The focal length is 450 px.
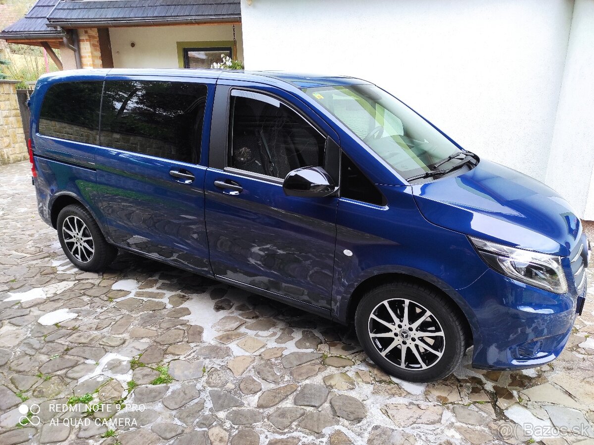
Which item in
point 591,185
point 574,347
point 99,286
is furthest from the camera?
point 591,185

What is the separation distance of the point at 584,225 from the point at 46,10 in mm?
13201

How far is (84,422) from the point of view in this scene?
106 inches

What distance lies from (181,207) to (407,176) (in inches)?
72.3

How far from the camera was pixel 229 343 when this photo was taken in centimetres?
347

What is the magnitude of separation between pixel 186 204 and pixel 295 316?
1.33 meters

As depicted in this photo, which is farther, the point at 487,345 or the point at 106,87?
the point at 106,87

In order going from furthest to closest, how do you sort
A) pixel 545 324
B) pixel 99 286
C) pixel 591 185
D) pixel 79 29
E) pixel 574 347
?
pixel 79 29
pixel 591 185
pixel 99 286
pixel 574 347
pixel 545 324

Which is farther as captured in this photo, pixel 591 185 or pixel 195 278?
pixel 591 185

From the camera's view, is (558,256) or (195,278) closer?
(558,256)

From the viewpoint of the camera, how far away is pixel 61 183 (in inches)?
175

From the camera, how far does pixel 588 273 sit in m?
4.75

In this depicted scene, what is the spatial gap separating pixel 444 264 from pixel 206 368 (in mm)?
1788

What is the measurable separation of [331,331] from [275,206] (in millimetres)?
1209

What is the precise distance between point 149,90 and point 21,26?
9.99 metres

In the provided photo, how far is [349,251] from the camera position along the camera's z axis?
2933 mm

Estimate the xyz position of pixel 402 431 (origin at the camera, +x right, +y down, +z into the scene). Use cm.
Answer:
(62, 123, 262)

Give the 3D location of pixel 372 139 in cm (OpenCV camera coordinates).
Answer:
(52, -57, 306)

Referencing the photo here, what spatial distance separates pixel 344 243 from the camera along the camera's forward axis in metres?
2.94

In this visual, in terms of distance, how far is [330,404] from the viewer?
2.84 metres

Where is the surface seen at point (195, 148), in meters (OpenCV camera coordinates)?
(-0.80, -0.59, 3.51)

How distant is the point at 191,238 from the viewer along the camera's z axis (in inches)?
146

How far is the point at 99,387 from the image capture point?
9.77 ft
